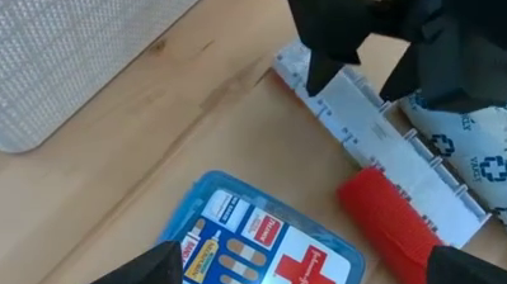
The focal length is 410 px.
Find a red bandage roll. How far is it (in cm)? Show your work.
Location: (389, 222)
Edge pixels: (375, 248), (417, 214)
Apparent span = √((417 − 375)² + (248 − 214)²) = 54 px
True span ≈ 4.3 cm
Distance from the camera = focal length × true span ÷ apparent span = 410 × 4.3 ÷ 54 = 32.6 cm
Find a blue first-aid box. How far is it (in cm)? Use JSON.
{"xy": [273, 271], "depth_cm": 27.4}
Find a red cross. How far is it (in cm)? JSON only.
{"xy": [303, 273], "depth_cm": 27.9}
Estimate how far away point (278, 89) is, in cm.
36.7
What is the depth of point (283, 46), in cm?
38.2
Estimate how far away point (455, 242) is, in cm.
33.3
